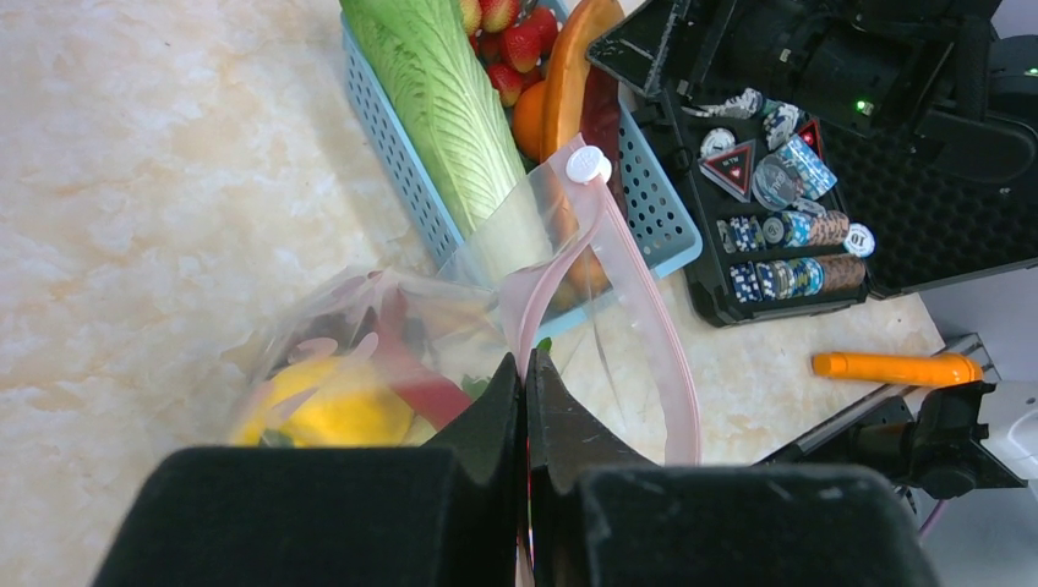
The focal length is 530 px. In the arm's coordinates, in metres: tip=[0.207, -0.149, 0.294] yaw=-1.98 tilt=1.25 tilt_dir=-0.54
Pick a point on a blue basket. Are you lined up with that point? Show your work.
Blue basket: at (665, 231)
Going straight down, the gripper lands at: (387, 443)
Error right in the picture ~ 0.222 m
Error up in the picture ~ 0.188 m
Picture right, in the arm's axes = (cos(yaw), sin(yaw)) = (cos(-1.98), sin(-1.98)) = (-0.398, -0.917)
Picture up, in the arm's axes = (-sin(yaw), cos(yaw)) = (0.917, -0.398)
Move = error right * picture right + error up * picture up = 0.222 * (-0.398, -0.917) + 0.188 * (0.917, -0.398) = (0.084, -0.278) m
Goal = tip + move = (0.207, -0.149) + (0.084, -0.278) = (0.291, -0.427) m
Distance to move = sqrt(0.084**2 + (-0.278)**2) = 0.290 m
Lined up (within 0.02 m)? 0.290 >= 0.02, so no
